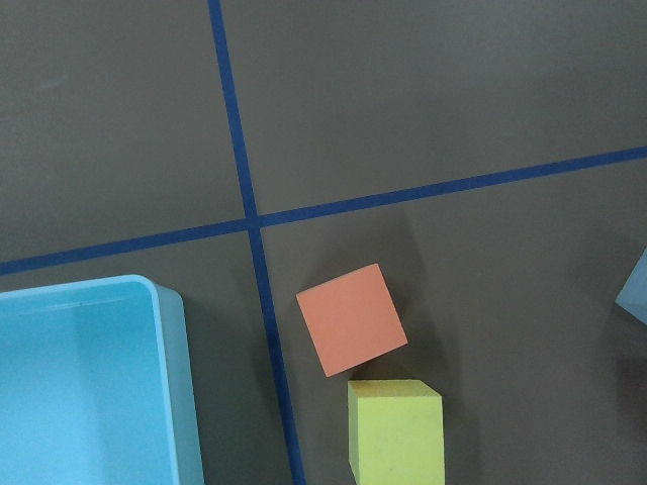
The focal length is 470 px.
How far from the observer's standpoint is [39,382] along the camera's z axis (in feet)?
1.209

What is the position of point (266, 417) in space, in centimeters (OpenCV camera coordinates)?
(-4.6, 14.1, 38.0)

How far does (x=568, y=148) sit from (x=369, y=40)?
198 millimetres

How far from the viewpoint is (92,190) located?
0.383 m

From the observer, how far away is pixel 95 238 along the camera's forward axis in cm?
38.1

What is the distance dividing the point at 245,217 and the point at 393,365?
0.571 feet

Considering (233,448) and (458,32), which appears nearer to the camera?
(233,448)

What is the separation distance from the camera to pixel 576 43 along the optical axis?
41.8 centimetres

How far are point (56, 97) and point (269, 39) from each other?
0.183m

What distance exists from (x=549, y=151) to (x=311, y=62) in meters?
0.221

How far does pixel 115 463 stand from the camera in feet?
1.205

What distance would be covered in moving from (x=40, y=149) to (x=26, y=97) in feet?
0.148

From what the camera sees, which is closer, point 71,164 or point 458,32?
point 71,164

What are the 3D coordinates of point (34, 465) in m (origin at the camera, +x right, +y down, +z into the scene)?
(-0.225, 0.172, 0.363)

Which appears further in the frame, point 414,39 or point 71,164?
point 414,39

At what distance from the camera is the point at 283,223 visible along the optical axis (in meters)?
0.392

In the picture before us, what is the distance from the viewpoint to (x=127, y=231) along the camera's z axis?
15.09 inches

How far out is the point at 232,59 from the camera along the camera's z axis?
0.398 metres

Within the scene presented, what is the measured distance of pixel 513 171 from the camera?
1.335ft

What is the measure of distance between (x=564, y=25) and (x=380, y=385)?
35.5 centimetres

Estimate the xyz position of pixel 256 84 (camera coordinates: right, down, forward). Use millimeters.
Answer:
(-57, -136, 397)
